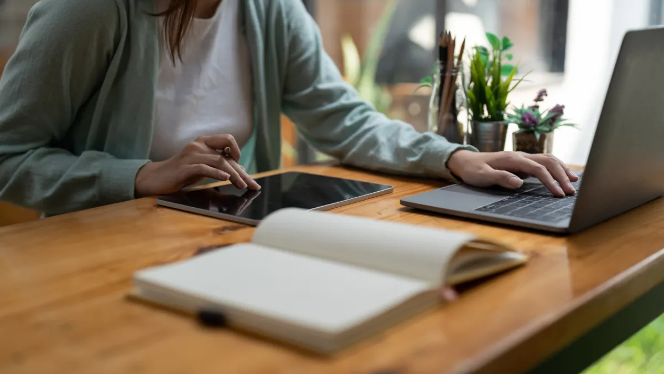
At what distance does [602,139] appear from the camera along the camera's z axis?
67 cm

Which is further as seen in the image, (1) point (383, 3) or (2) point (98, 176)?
(1) point (383, 3)

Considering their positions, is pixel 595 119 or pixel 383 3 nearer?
pixel 595 119

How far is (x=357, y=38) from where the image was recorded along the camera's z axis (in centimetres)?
286

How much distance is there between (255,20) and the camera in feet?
4.35

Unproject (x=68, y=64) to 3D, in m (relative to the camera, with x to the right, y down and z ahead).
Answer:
(-0.43, -0.20, 1.03)

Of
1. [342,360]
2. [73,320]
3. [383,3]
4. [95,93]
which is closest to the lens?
[342,360]

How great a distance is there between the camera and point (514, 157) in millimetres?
960

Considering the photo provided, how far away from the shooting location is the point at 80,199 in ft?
3.32

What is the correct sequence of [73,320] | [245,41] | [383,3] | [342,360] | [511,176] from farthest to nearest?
[383,3]
[245,41]
[511,176]
[73,320]
[342,360]

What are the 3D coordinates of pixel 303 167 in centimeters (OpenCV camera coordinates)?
(-6, -4, 127)

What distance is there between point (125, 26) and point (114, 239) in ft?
1.59

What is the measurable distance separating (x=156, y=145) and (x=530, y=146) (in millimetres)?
720

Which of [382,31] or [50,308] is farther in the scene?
[382,31]

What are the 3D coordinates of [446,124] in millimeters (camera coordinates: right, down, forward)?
(221, -120, 1211)

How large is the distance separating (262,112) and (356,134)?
0.23m

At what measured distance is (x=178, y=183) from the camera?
0.96 m

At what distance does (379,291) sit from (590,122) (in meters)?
1.59

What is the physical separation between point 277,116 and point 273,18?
0.71 feet

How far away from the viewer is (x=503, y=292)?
1.80 feet

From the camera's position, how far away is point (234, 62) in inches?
53.2

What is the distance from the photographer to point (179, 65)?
125cm

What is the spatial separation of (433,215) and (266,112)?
0.65 metres
